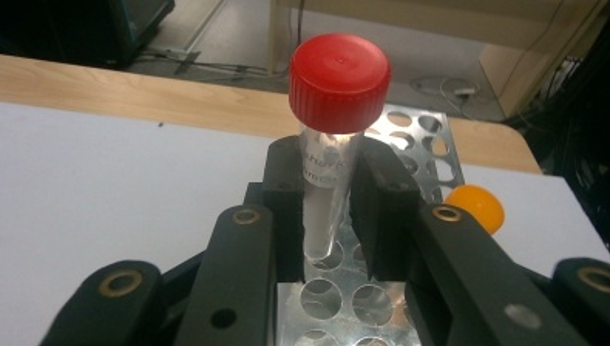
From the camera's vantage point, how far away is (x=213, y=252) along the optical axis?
0.062 m

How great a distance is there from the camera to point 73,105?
13.77 inches

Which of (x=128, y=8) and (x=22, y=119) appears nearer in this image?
(x=22, y=119)

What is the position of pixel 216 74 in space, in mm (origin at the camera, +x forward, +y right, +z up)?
(1556, -410, 458)

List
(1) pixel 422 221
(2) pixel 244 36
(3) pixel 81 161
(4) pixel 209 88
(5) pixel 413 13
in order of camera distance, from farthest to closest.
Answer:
(2) pixel 244 36, (5) pixel 413 13, (4) pixel 209 88, (3) pixel 81 161, (1) pixel 422 221

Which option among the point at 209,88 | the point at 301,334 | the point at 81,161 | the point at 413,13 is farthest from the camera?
the point at 413,13

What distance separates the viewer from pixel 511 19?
123.8cm

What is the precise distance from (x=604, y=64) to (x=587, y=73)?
0.050 metres

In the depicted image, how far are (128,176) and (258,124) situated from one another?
142 millimetres

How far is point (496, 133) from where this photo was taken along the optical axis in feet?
1.330

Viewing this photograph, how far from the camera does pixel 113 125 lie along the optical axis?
309mm

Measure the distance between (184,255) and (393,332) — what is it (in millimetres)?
152

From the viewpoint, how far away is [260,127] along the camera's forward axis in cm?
36.0

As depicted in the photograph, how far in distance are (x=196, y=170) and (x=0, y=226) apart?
138mm

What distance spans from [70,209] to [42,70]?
23.9 cm

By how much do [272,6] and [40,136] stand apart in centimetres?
127.6

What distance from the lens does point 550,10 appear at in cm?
119.8

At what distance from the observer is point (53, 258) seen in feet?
0.729

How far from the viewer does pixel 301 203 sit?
77mm

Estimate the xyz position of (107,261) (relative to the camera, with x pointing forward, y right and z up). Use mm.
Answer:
(225, -133, -60)

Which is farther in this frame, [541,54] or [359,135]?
[541,54]

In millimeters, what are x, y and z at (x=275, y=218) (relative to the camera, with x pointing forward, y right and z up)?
(77, -7, -10)

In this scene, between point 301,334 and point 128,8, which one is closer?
point 301,334
